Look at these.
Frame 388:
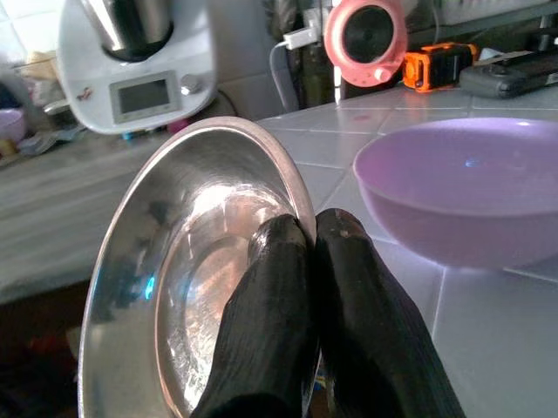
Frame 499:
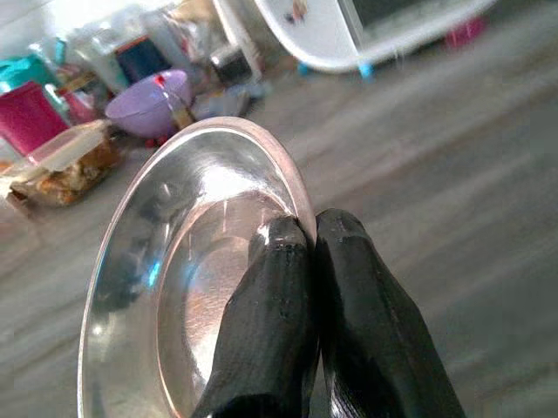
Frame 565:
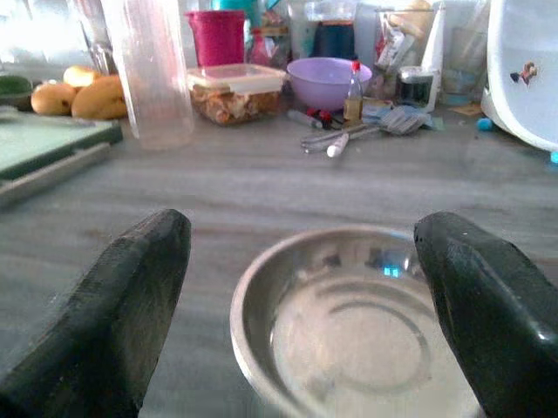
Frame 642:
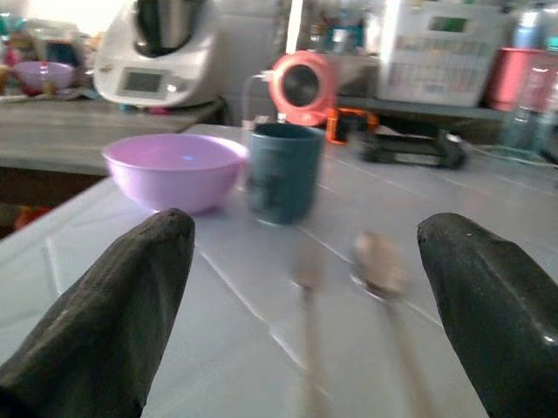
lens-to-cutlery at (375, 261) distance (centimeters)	29.4
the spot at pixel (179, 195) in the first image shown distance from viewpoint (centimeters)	18.0
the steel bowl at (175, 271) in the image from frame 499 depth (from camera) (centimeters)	18.6
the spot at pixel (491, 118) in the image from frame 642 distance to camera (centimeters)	76.2
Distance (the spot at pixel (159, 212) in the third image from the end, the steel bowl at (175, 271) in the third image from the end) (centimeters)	3.2
